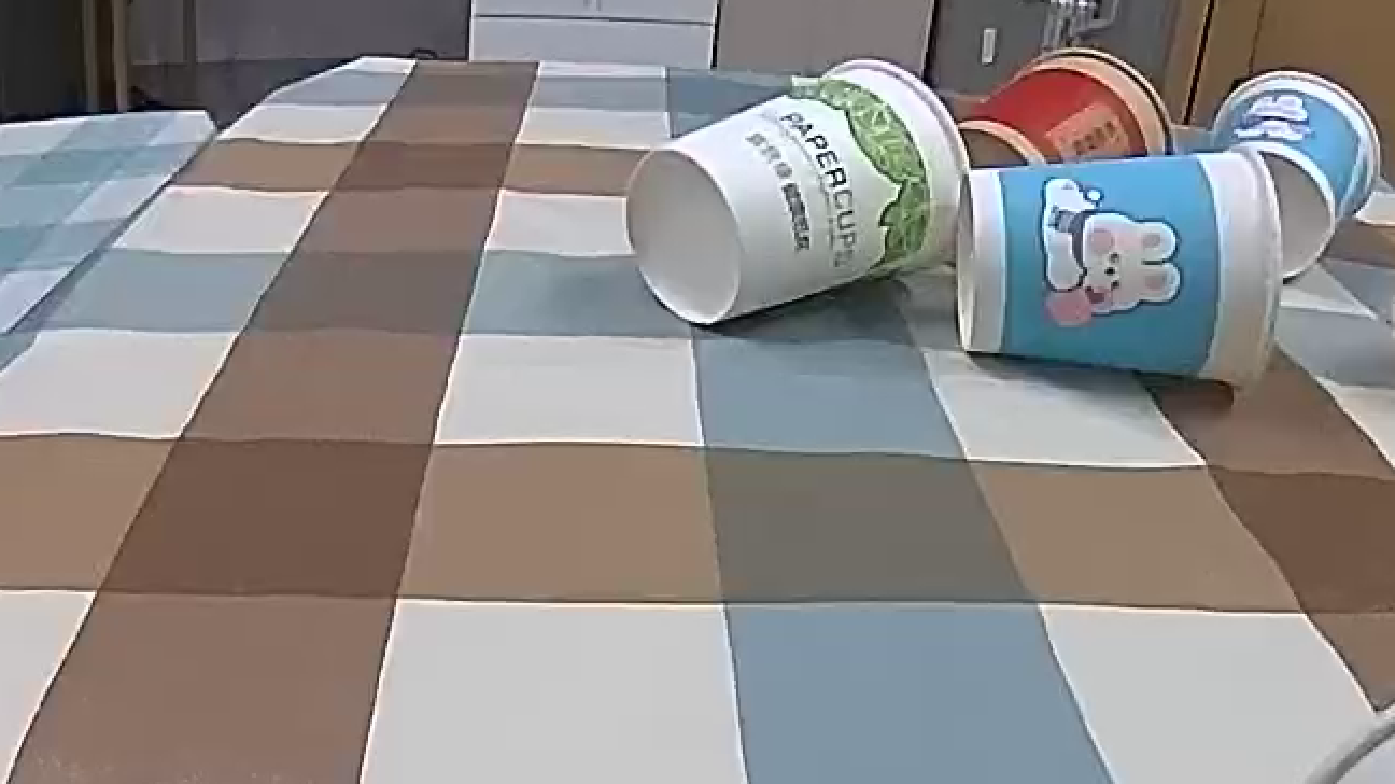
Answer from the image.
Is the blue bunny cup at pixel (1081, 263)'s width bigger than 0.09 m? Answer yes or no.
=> no
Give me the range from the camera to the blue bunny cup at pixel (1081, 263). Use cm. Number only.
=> 35.3
